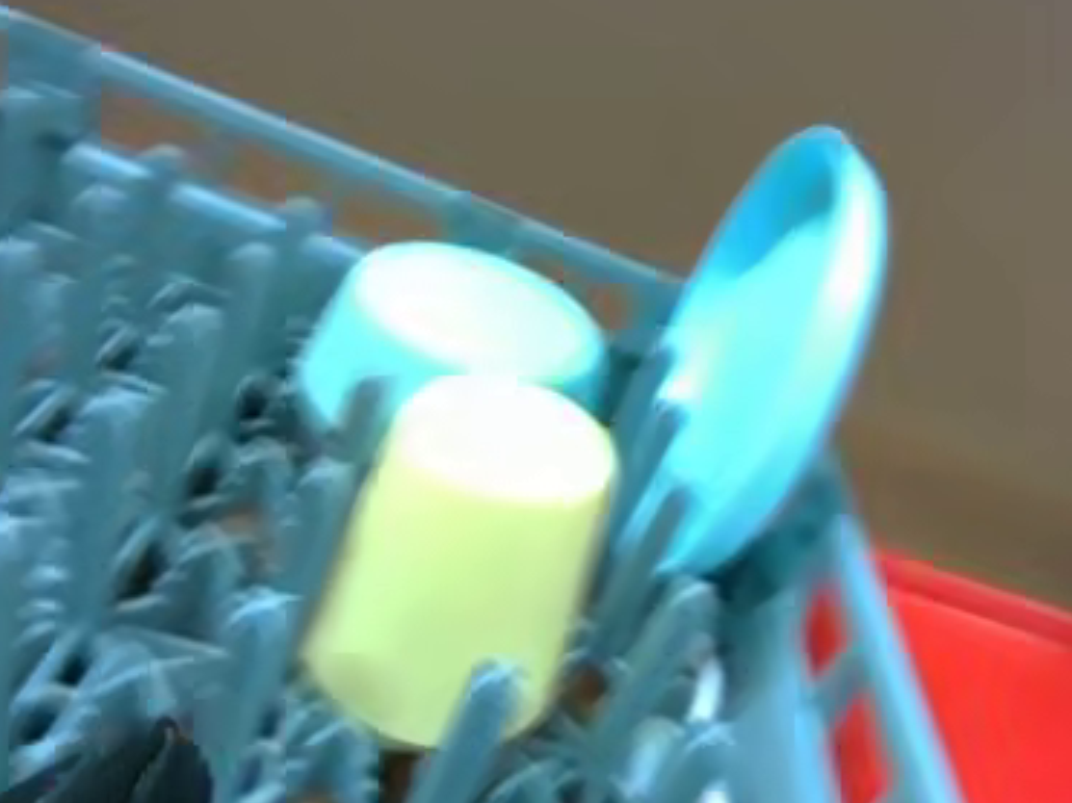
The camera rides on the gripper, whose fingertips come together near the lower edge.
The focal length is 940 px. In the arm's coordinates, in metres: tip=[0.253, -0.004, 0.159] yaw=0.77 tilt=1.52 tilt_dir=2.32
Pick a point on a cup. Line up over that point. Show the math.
Cup: at (460, 556)
Where the gripper would land: below the image
Error right in the image ≈ -0.019 m
Error up in the image ≈ 0.119 m
Image right, in the arm's axes = (cos(yaw), sin(yaw)) = (cos(0.77), sin(0.77)) = (0.718, 0.696)
Image up, in the arm's axes = (-sin(yaw), cos(yaw)) = (-0.696, 0.718)
Move = error right * image right + error up * image up = -0.019 * (0.718, 0.696) + 0.119 * (-0.696, 0.718) = (-0.096, 0.072) m
Target = tip + move = (0.253, -0.004) + (-0.096, 0.072) = (0.157, 0.068) m
Length of the move = sqrt((-0.096)^2 + 0.072^2) = 0.120 m
Lined up before the move (within 0.02 m)? 0.120 >= 0.02, so no
